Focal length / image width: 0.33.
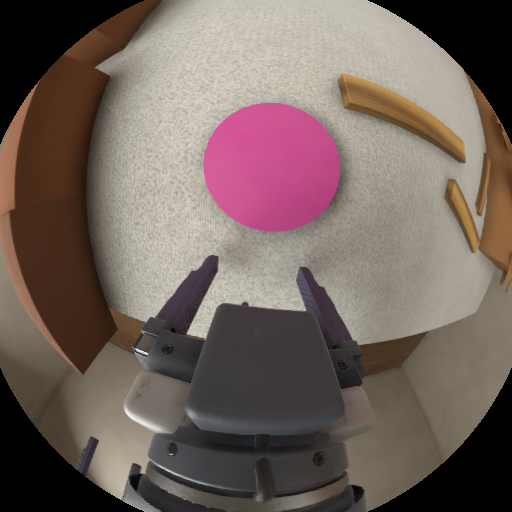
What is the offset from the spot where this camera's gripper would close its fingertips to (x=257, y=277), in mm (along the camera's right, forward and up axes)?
(-1, 23, -12)

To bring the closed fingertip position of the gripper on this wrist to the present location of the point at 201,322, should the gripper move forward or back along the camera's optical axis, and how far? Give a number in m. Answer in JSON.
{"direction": "forward", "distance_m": 0.053}

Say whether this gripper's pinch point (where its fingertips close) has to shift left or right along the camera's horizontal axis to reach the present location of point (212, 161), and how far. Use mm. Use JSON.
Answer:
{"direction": "left", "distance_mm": 41}

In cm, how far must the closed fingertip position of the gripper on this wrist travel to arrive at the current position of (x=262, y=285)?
3.4

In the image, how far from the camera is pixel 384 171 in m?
0.138

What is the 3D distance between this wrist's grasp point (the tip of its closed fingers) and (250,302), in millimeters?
58

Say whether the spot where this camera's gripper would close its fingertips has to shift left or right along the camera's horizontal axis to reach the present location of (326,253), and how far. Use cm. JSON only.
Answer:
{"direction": "right", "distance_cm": 7.7}

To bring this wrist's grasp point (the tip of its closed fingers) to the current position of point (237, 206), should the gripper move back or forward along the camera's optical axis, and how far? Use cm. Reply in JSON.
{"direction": "back", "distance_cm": 2.5}

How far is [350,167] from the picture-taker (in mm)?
141

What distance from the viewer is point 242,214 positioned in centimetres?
14.6

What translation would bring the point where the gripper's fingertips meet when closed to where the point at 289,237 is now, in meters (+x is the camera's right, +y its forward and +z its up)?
(0.033, 0.004, 0.032)

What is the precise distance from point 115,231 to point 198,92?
20.5cm

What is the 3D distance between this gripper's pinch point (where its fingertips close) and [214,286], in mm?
65

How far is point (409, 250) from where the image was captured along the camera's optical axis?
0.560 feet

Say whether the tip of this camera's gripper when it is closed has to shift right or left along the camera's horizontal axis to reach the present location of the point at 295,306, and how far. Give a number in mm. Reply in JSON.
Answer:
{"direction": "right", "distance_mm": 48}

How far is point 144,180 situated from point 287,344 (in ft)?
0.688

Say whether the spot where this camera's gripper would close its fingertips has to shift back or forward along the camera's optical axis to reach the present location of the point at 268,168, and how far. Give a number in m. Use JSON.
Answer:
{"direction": "back", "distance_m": 0.038}

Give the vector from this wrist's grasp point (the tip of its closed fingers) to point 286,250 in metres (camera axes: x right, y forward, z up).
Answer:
(0.030, 0.010, 0.019)

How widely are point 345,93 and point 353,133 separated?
4.8 cm

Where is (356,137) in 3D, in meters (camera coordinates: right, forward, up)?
(0.109, 0.128, 0.129)
